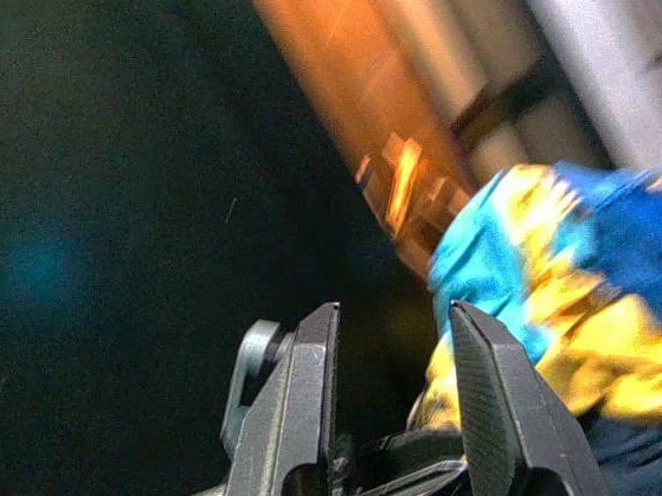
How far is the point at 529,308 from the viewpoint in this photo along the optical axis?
14.81 inches

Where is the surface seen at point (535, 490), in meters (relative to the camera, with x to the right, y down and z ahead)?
(0.030, 0.035, 0.068)

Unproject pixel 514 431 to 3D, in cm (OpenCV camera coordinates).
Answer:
(2.8, 2.8, 7.2)

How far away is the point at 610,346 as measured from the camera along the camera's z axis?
1.080 feet

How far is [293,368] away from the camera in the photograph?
0.269 ft

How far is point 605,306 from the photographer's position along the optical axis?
0.352m

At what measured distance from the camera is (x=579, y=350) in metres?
0.337

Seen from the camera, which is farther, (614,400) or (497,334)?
(614,400)

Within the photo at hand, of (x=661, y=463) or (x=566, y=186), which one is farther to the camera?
(x=566, y=186)

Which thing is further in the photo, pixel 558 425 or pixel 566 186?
pixel 566 186

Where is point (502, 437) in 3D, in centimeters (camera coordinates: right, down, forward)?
(2.7, 3.0, 7.5)

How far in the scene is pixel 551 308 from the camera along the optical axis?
0.364 m

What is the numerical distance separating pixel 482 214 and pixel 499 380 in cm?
42.4

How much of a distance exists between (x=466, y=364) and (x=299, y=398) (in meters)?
0.041

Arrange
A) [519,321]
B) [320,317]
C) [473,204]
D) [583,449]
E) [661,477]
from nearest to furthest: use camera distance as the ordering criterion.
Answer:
1. [583,449]
2. [320,317]
3. [661,477]
4. [519,321]
5. [473,204]

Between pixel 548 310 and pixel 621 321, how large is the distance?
0.049 m

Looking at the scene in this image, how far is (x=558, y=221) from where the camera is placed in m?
0.410

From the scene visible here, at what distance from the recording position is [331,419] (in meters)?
0.074

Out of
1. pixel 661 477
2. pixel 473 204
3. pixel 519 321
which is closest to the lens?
pixel 661 477

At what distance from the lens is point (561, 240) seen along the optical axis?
1.301ft

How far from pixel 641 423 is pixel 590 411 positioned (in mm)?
36

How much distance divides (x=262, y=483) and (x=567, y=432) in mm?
47

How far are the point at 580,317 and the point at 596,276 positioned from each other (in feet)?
0.124
